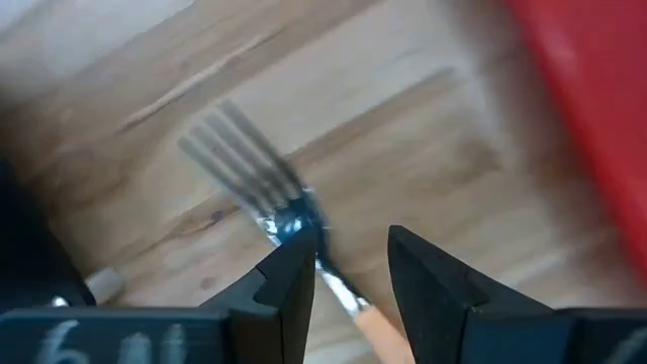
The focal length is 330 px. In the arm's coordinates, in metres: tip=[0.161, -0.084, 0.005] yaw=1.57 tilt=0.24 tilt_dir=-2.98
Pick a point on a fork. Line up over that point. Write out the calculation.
Fork: pixel (265, 184)
Where the gripper would land: (353, 227)
Offset right in the image ≈ -0.035 m
Offset up in the image ≈ 0.017 m
Image right, in the arm's axes = (cos(yaw), sin(yaw)) = (cos(1.57), sin(1.57)) = (0.001, 1.000)
Image up, in the arm's axes = (-sin(yaw), cos(yaw)) = (-1.000, 0.001)
Move = offset right × image right + offset up × image up = -0.035 × (0.001, 1.000) + 0.017 × (-1.000, 0.001) = (-0.017, -0.035) m
New position = tip + move = (0.161, -0.084) + (-0.017, -0.035) = (0.144, -0.119) m
Distance to move = √((-0.017)² + (-0.035)²) = 0.039 m
Lined up before the move (within 0.02 m)? 0.039 ≥ 0.02, so no
